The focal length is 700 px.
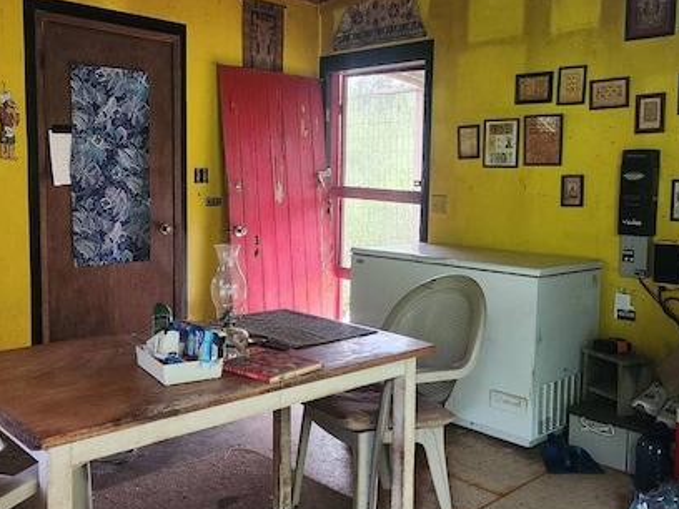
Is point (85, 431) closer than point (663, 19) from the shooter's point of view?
Yes

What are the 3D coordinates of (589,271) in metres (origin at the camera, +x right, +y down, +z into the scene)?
(1.21, 0.08, 3.39)

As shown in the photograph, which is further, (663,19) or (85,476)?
(663,19)

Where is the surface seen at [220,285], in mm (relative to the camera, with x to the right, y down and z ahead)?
(-338, 87, 1995)

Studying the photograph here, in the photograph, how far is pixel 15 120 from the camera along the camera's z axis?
3.52 metres

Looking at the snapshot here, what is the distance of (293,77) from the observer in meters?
4.61

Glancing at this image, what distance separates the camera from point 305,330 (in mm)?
2233

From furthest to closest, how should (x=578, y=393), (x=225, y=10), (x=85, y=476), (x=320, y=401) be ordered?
(x=225, y=10)
(x=578, y=393)
(x=320, y=401)
(x=85, y=476)

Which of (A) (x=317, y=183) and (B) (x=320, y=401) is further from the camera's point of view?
(A) (x=317, y=183)

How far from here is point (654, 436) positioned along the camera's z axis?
9.25 ft

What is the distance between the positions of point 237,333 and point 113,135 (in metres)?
2.36

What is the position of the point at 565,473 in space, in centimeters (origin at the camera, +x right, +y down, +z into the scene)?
(96, 93, 301)

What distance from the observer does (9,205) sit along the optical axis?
355cm

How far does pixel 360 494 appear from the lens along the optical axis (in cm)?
217

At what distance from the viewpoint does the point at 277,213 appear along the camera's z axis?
14.9 feet

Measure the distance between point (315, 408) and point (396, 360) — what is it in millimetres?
483

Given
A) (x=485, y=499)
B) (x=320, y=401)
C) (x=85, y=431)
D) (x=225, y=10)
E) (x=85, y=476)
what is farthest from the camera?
(x=225, y=10)

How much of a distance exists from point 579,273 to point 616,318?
1.09 ft

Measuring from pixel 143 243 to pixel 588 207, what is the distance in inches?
97.4

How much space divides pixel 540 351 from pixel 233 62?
259 cm

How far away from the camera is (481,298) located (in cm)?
250

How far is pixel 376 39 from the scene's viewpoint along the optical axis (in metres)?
4.44

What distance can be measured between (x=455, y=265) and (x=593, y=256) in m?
0.73
